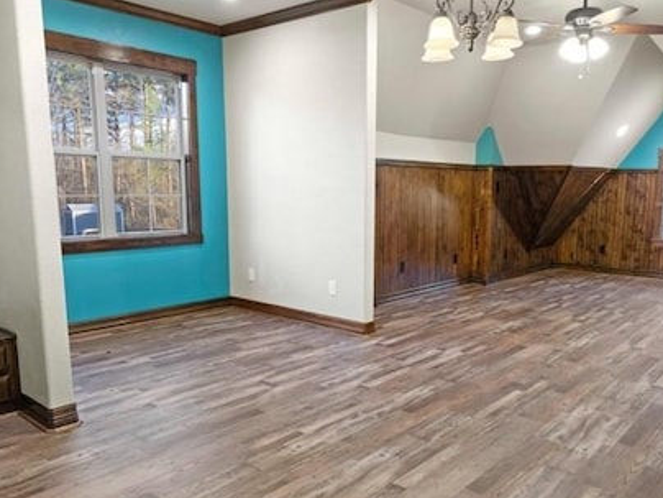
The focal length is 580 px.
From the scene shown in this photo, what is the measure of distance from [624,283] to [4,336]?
7.29 m

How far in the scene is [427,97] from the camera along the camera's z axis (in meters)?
6.24

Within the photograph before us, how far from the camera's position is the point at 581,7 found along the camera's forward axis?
4933 mm

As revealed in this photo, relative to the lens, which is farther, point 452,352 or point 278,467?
point 452,352

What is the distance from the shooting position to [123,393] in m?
3.65

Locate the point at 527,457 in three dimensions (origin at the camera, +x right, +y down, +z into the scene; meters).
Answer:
(0.96, 1.02, 2.71)

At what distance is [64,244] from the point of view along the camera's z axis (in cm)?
495

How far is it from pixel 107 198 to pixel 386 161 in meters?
2.83

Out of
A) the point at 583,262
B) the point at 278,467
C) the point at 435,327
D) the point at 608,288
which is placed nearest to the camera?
the point at 278,467

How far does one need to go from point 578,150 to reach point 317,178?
4.03 meters

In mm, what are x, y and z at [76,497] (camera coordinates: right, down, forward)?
(-1071, 1047, 2443)

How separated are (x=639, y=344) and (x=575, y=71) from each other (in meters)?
3.29

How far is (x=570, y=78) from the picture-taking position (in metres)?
6.52

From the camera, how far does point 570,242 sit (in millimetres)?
9073

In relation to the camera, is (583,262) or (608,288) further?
(583,262)

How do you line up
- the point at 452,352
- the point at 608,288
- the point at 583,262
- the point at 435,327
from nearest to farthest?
the point at 452,352
the point at 435,327
the point at 608,288
the point at 583,262

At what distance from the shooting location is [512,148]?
7735mm

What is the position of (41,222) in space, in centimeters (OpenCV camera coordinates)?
(-148, -13, 309)

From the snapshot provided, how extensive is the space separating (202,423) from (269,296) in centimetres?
270

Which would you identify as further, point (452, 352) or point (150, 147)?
point (150, 147)

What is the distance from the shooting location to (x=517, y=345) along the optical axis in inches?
183

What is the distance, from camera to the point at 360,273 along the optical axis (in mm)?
4998

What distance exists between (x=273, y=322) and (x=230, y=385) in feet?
5.67
